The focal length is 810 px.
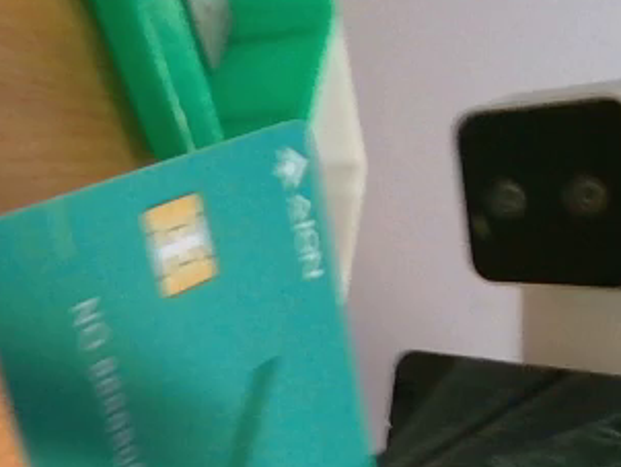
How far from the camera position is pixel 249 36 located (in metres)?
0.51

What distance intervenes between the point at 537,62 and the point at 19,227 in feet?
2.08

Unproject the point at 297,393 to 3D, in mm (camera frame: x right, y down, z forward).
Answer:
(-2, 23, 115)

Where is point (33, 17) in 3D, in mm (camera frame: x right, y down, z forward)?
(-113, -88, 325)

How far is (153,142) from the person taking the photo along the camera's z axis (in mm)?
405

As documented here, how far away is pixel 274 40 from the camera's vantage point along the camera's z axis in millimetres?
506

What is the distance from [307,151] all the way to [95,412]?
0.05m

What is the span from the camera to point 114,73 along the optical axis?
15.37 inches

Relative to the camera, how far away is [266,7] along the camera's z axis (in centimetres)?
51.4

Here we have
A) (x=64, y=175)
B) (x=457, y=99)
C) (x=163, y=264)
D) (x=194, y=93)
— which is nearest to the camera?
(x=163, y=264)

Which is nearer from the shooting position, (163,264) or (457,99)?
(163,264)

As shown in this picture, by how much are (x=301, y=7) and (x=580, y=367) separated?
36.6cm

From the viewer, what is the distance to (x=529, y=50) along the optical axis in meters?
0.67

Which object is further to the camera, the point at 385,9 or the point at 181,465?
the point at 385,9

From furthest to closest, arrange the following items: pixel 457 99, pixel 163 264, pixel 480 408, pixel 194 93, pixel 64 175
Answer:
pixel 457 99 → pixel 194 93 → pixel 64 175 → pixel 480 408 → pixel 163 264

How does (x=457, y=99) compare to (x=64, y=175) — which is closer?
(x=64, y=175)

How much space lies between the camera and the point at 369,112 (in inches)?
27.52

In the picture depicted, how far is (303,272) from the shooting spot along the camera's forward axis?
0.375 ft

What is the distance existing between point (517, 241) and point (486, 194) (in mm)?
13

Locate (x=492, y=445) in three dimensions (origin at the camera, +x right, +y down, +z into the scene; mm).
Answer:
(31, 36, 140)

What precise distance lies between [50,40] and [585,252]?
0.24m

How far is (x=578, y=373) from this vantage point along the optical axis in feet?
0.56

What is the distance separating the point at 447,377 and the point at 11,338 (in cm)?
11.3
